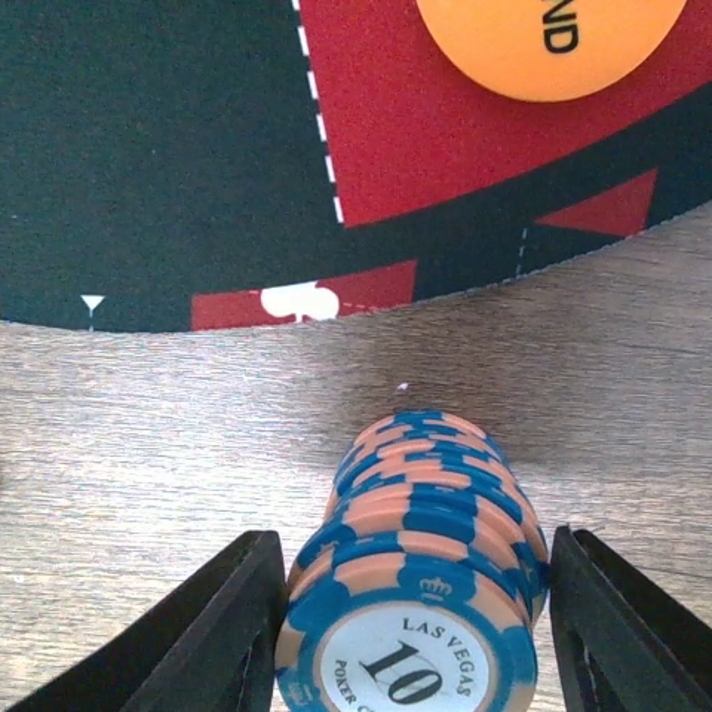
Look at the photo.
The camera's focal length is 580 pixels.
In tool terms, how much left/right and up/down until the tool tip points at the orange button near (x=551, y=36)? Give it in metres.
0.023m right and 0.079m up
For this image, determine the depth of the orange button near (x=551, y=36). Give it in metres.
~0.098m
